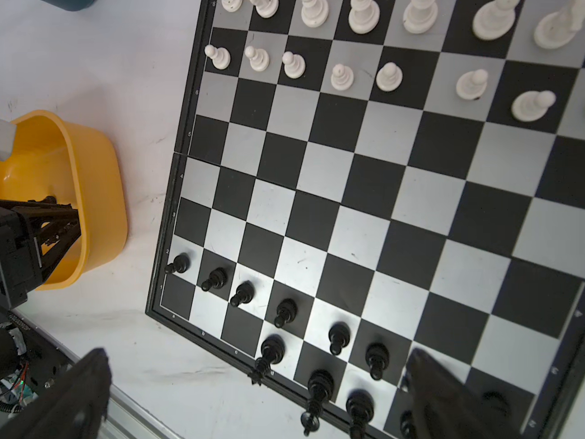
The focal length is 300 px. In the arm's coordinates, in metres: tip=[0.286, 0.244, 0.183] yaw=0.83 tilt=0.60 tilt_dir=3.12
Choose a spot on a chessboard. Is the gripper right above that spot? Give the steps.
Chessboard: pixel (427, 204)
Going straight down, the gripper lands at: (332, 257)
Offset right in the image ≈ 0.063 m
Offset up in the image ≈ 0.039 m
Image right, in the arm's axes = (cos(yaw), sin(yaw)) = (cos(0.83), sin(0.83)) = (0.675, 0.738)
Image up, in the arm's axes = (-sin(yaw), cos(yaw)) = (-0.738, 0.675)
Move = offset right × image right + offset up × image up = 0.063 × (0.675, 0.738) + 0.039 × (-0.738, 0.675) = (0.014, 0.073) m
Target = tip + move = (0.286, 0.244) + (0.014, 0.073) = (0.300, 0.317) m
Length of the move = √(0.014² + 0.073²) = 0.074 m
Lined up (within 0.02 m)? 0.074 ≥ 0.02, so no
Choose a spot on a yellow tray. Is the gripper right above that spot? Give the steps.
Yellow tray: pixel (77, 167)
Going straight down, the gripper lands at: (332, 257)
Offset right in the image ≈ -0.225 m
Offset up in the image ≈ 0.067 m
Image right, in the arm's axes = (cos(yaw), sin(yaw)) = (cos(0.83), sin(0.83)) = (0.675, 0.738)
Image up, in the arm's axes = (-sin(yaw), cos(yaw)) = (-0.738, 0.675)
Move = offset right × image right + offset up × image up = -0.225 × (0.675, 0.738) + 0.067 × (-0.738, 0.675) = (-0.201, -0.121) m
Target = tip + move = (0.286, 0.244) + (-0.201, -0.121) = (0.085, 0.123) m
Length of the move = √((-0.201)² + (-0.121)²) = 0.235 m
Lined up (within 0.02 m)? 0.235 ≥ 0.02, so no
